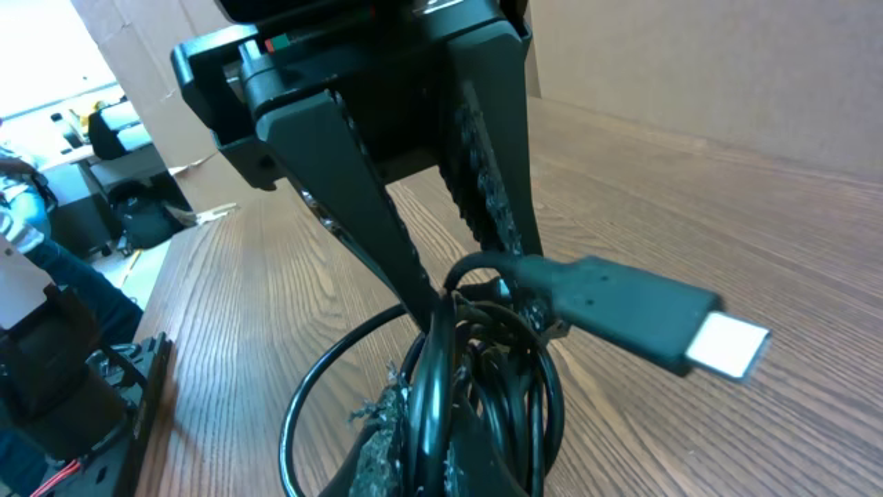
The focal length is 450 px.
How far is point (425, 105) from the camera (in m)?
0.140
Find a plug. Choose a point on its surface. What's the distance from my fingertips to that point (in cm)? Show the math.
Where the fingertips would meet: at (437, 411), depth ≈ 9.5 cm
Plug: at (654, 315), depth ≈ 8.0 cm
Forward = object depth - fingertip depth = 8.0 - 9.5 = -1.5 cm
Right of the fingertips ≈ 3.9 cm
Down from the fingertips ≈ -2.2 cm
Distance = √(forward² + right² + down²) = √((-1.5)² + 3.9² + (-2.2)²) = 4.7 cm
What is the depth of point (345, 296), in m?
0.525
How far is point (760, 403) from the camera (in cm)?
29.1
